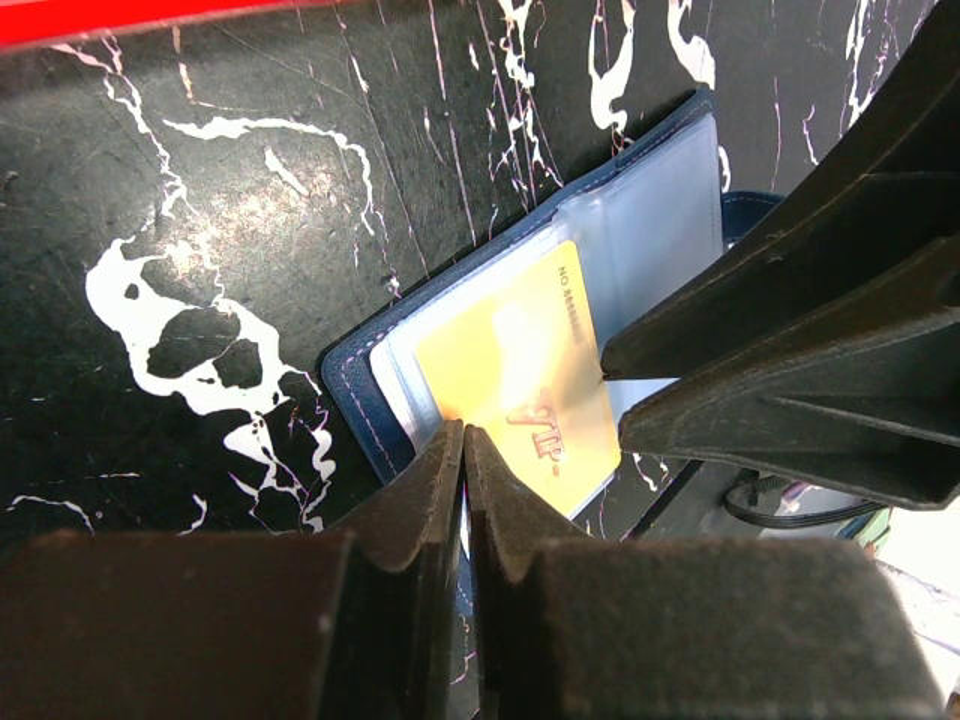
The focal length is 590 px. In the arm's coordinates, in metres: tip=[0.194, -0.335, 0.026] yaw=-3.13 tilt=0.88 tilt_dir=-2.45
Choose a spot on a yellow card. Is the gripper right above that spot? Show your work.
Yellow card: at (512, 368)
Spot straight below the gripper: (434, 422)
Gap right in the picture: about 0.019 m
Gap up in the picture: about 0.013 m
Picture right, in the arm's axes = (cos(yaw), sin(yaw)) = (cos(-3.13), sin(-3.13)) = (-1.000, -0.012)
Picture up, in the arm's axes = (-sin(yaw), cos(yaw)) = (0.012, -1.000)
Move = gap right * picture right + gap up * picture up = 0.019 * (-1.000, -0.012) + 0.013 * (0.012, -1.000) = (-0.019, -0.013) m
Target = tip + move = (0.194, -0.335) + (-0.019, -0.013) = (0.175, -0.348) m
Distance to move = sqrt((-0.019)^2 + (-0.013)^2) = 0.023 m
Lined up (within 0.02 m)? 0.023 >= 0.02, so no
